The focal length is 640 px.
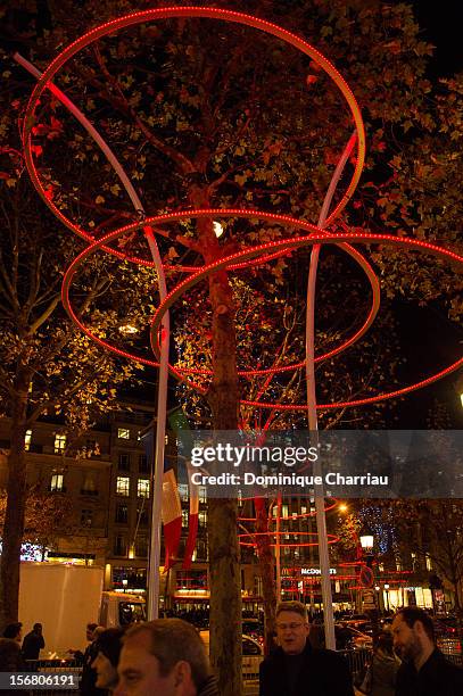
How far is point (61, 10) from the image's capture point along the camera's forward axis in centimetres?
1116

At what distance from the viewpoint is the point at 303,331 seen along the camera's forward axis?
2388 centimetres

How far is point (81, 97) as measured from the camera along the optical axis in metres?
12.0

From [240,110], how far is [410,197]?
3.76 meters

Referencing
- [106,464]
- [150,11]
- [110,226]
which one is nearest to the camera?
[150,11]

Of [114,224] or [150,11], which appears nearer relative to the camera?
[150,11]

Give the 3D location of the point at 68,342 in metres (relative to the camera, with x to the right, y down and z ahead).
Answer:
(-4.91, -0.15, 19.38)

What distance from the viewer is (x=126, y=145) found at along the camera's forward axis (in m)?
13.2

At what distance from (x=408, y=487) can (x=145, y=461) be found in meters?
46.8

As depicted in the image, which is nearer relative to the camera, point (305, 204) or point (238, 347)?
point (305, 204)

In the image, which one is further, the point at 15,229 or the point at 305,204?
the point at 15,229

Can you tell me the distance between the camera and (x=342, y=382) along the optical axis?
2405 centimetres

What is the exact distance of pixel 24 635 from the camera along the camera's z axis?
20.7m

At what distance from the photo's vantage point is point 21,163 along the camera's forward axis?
45.5 ft

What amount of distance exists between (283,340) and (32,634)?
38.4ft

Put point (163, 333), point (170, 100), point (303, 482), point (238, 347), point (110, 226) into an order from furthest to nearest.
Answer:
1. point (303, 482)
2. point (238, 347)
3. point (110, 226)
4. point (170, 100)
5. point (163, 333)

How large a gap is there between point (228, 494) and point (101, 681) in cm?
503

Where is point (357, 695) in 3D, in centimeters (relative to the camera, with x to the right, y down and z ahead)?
(316, 870, 1608)

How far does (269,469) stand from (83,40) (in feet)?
75.1

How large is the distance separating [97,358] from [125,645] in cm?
1732

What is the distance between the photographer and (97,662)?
452 cm

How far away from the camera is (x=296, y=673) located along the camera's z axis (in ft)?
15.7

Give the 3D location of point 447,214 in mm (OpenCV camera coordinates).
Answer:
(4197, -2596, 12469)
